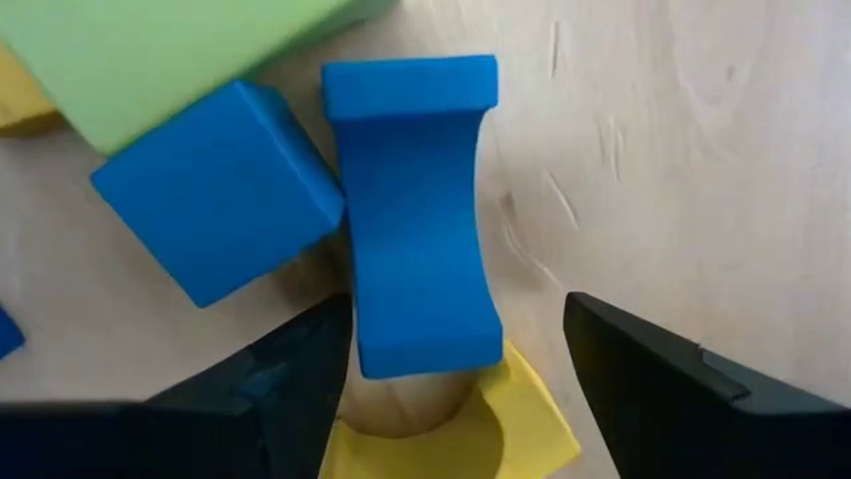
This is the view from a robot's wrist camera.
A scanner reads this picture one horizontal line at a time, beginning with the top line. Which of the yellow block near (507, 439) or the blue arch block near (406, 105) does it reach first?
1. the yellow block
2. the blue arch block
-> 2.
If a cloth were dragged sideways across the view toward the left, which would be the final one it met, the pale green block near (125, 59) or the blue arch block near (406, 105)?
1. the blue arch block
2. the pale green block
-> 2.
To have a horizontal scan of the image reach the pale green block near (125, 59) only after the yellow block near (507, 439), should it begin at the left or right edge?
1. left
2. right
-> 2.
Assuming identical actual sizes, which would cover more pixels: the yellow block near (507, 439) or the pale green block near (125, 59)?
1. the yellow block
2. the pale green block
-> 2.
